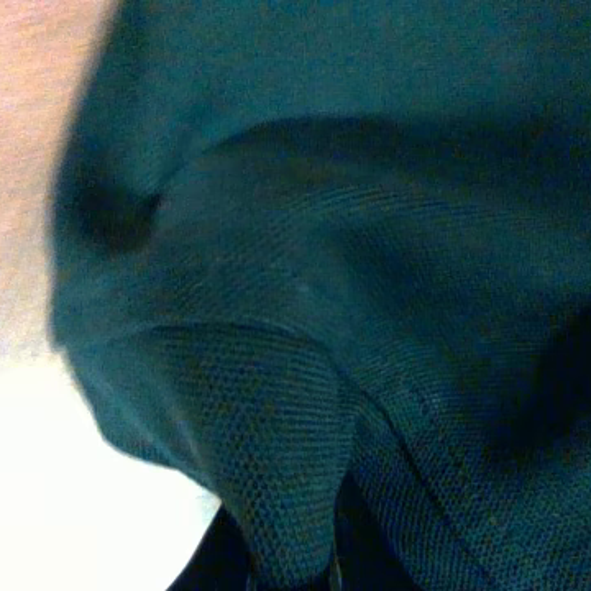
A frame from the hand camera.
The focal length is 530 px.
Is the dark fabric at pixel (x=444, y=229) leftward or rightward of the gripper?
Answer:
right
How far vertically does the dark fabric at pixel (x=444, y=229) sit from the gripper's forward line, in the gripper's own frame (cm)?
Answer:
up 3.3
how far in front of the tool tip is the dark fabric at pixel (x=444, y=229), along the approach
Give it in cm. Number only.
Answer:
4.9
